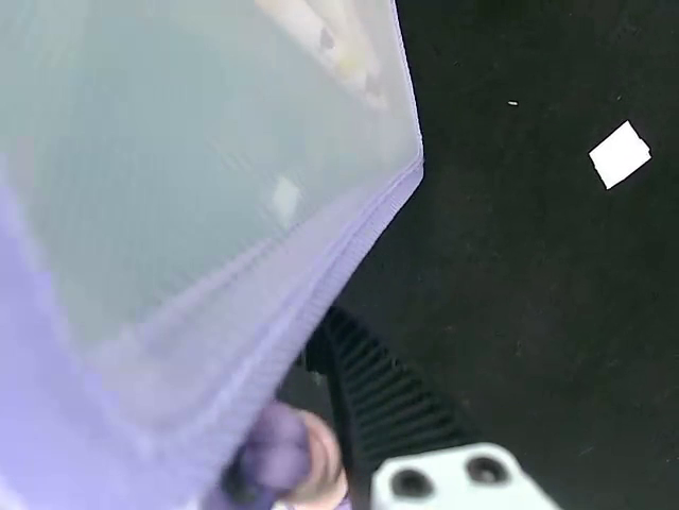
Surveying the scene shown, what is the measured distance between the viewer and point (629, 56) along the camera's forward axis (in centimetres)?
21.9

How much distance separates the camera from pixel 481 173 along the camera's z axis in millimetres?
234

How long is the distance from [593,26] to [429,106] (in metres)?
0.080

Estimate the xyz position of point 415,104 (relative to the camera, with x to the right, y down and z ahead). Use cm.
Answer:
(3.8, -6.8, 22.5)

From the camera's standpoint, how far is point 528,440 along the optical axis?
10.77 inches

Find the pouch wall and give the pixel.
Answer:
[192, 191]

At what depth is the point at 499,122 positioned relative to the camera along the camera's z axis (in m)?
0.227

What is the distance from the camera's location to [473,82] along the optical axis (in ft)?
0.730

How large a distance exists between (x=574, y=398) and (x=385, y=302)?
0.120 meters

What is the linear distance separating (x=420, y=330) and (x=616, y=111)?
0.464ft

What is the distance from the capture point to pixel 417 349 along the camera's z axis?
0.259 m

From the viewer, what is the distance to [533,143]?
23.0 centimetres

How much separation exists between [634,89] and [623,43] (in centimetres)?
2.2

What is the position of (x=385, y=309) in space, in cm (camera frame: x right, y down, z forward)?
(2.7, 3.1, 25.2)

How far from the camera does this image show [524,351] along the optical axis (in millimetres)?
259

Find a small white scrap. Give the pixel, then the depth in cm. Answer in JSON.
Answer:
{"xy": [621, 154], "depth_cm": 23.1}
